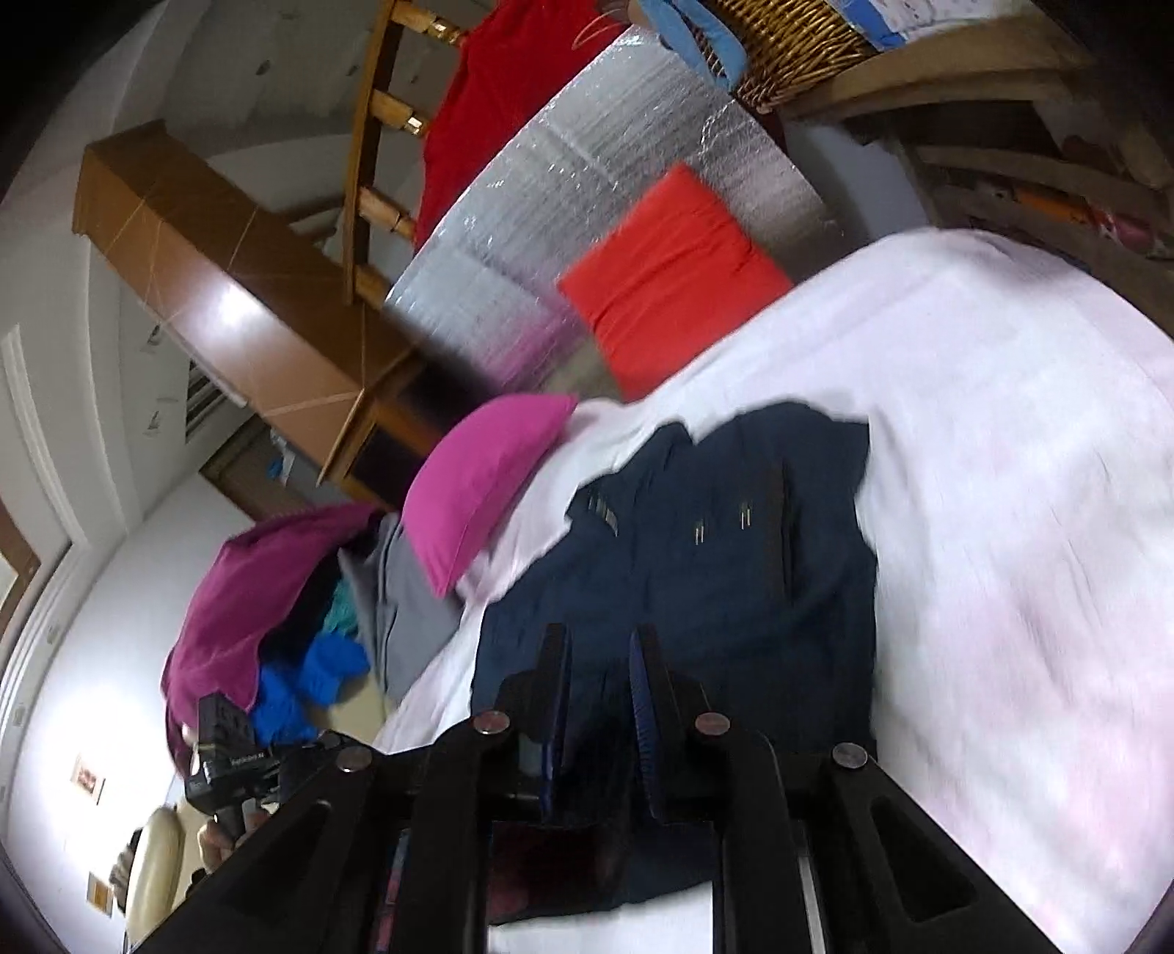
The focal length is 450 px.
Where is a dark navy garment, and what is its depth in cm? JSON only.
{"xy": [727, 541], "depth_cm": 31.5}
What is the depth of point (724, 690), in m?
0.270
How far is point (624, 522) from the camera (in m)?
0.461
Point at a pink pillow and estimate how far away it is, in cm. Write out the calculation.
Location: (483, 461)
Endpoints: (417, 557), (529, 394)
Size in pixels = √((529 − 417)² + (557 − 394)²) = 198 px
Physical size ≈ 34.2 cm
Distance from the camera = focal length × physical size ÷ size in pixels = 450 × 34.2 ÷ 198 = 77.7 cm
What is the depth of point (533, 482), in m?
0.769
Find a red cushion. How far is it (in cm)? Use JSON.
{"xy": [679, 276], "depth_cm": 74.3}
